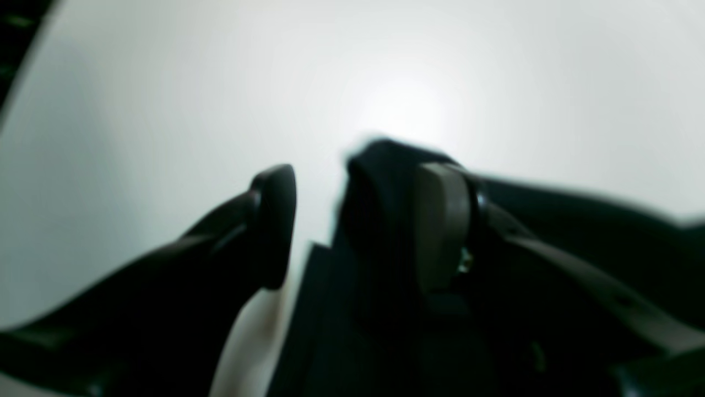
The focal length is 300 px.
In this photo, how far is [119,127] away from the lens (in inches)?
7.66

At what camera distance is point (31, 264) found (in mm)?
182

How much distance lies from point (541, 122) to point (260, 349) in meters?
0.212

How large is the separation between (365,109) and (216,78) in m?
0.101

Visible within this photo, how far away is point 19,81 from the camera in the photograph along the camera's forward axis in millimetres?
209

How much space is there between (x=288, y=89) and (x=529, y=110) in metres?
0.150

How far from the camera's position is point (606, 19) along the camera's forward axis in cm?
19.1

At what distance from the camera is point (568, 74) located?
184 mm

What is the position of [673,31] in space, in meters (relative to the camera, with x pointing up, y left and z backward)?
(0.109, -0.202, -0.187)

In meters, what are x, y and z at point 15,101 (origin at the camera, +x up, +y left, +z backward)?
(0.071, 0.241, -0.205)

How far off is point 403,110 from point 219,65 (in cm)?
12.6

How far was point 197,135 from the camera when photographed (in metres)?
0.190

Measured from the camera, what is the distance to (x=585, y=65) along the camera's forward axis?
185mm

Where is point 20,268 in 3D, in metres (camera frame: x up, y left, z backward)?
(-0.041, 0.211, -0.182)

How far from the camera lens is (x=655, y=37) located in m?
0.186

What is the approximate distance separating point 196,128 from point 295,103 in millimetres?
65

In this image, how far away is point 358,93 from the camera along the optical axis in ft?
0.623

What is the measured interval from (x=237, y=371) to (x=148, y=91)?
0.612 ft
